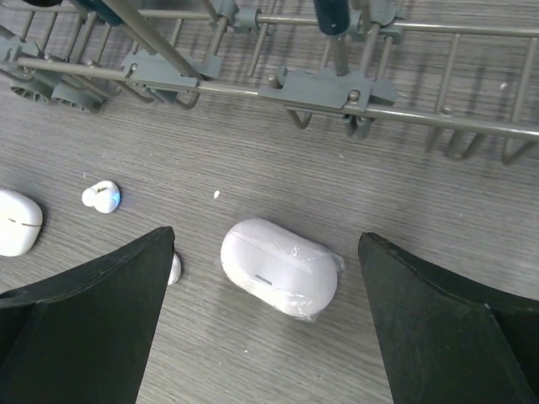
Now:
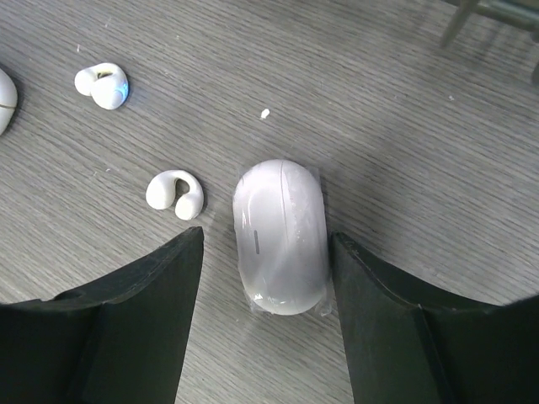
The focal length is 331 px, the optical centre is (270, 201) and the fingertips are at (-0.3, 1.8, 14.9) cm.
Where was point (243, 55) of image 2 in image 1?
[196, 157]
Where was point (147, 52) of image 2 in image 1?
[131, 168]
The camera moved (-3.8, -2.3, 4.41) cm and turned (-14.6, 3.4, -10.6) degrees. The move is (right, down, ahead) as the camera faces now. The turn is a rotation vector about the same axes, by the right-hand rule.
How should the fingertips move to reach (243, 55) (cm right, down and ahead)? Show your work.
Same point in image 1: (196, 157)
Lens distortion: small
With the camera's turn undone = (196, 157) rotated by (14.6, -3.4, 10.6) degrees = (187, 49)
Parallax in x = 187 - 243 = -56 px
Pixels from centre = 187 - 270 = -83 px
Depth = (focal length * move right - pixels from centre * move ahead) / parallax = (331 * (-3.8) - (-83) * 4.41) / (-56) = (-1257.8 - (-366.03)) / (-56) = -891.77 / (-56) = 15.9 cm
Right of the camera = (x - centre x) * depth / focal length = (243 - 270) * 15.9 / 331 = -1.3 cm
Down from the camera = (y - centre y) * depth / focal length = (55 - 201) * 15.9 / 331 = -7.0 cm
From the fingertips = (right, down, depth) - fingertips = (-1.3, -7.0, 15.9) - (-0.3, 1.8, 14.9) = (-1.0, -8.8, 1.0) cm
Between the fingers? no
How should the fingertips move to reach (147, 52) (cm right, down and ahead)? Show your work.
Same point in image 1: (131, 168)
Lens distortion: small
With the camera's turn undone = (131, 168) rotated by (14.6, -3.4, 10.6) degrees = (114, 46)
Parallax in x = 114 - 147 = -33 px
Pixels from centre = 114 - 270 = -156 px
Depth = (focal length * move right - pixels from centre * move ahead) / parallax = (331 * (-3.8) - (-156) * 4.41) / (-33) = (-1257.8 - (-687.96)) / (-33) = -569.84 / (-33) = 17.3 cm
Right of the camera = (x - centre x) * depth / focal length = (147 - 270) * 17.3 / 331 = -6.4 cm
Down from the camera = (y - centre y) * depth / focal length = (52 - 201) * 17.3 / 331 = -7.8 cm
From the fingertips = (right, down, depth) - fingertips = (-6.4, -7.8, 17.3) - (-0.3, 1.8, 14.9) = (-6.1, -9.6, 2.4) cm
Between the fingers? no
